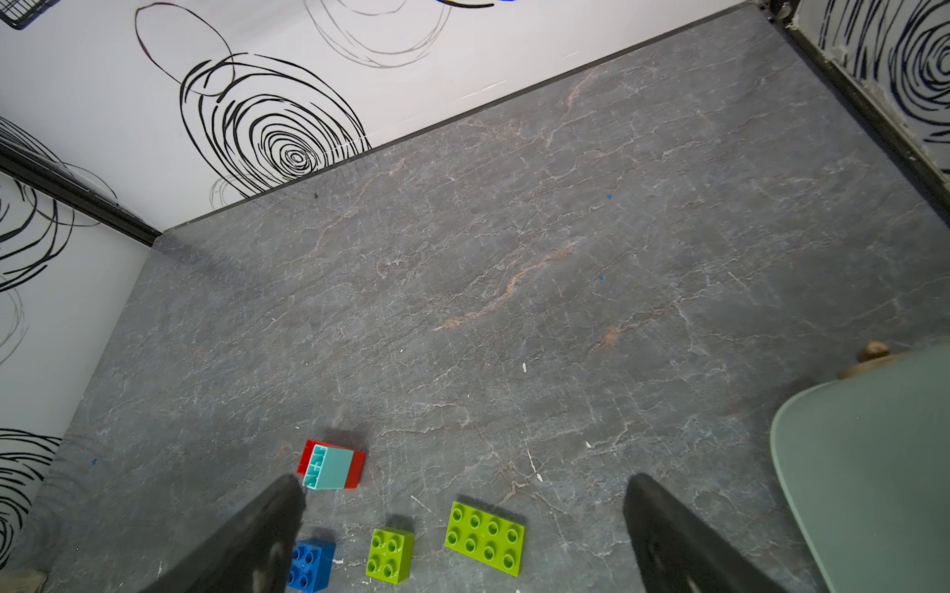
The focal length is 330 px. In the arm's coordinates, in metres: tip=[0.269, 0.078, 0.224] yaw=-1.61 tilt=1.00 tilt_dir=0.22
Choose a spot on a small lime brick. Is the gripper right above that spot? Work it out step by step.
Small lime brick: at (391, 548)
Spot straight below the gripper: (564, 486)
Gap right in the picture ≈ -0.151 m
Gap up in the picture ≈ -0.047 m
Picture right, in the arm's axes = (cos(yaw), sin(yaw)) = (cos(-1.61), sin(-1.61)) = (-0.039, -0.999)
Picture up, in the arm's axes = (-sin(yaw), cos(yaw)) = (0.999, -0.039)
Move = gap right * picture right + gap up * picture up = -0.151 * (-0.039, -0.999) + (-0.047) * (0.999, -0.039) = (-0.041, 0.153) m
Target = tip + move = (0.269, 0.078) + (-0.041, 0.153) = (0.228, 0.231) m
Length of the move = sqrt((-0.041)^2 + 0.153^2) = 0.158 m
Lined up (within 0.02 m)? 0.158 >= 0.02, so no
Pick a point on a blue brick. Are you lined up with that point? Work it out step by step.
Blue brick: at (311, 561)
Spot straight below the gripper: (564, 486)
Gap right in the picture ≈ -0.226 m
Gap up in the picture ≈ -0.059 m
Picture right, in the arm's axes = (cos(yaw), sin(yaw)) = (cos(-1.61), sin(-1.61)) = (-0.039, -0.999)
Picture up, in the arm's axes = (-sin(yaw), cos(yaw)) = (0.999, -0.039)
Move = gap right * picture right + gap up * picture up = -0.226 * (-0.039, -0.999) + (-0.059) * (0.999, -0.039) = (-0.050, 0.228) m
Target = tip + move = (0.269, 0.078) + (-0.050, 0.228) = (0.219, 0.306) m
Length of the move = sqrt((-0.050)^2 + 0.228^2) = 0.233 m
Lined up (within 0.02 m)? 0.233 >= 0.02, so no
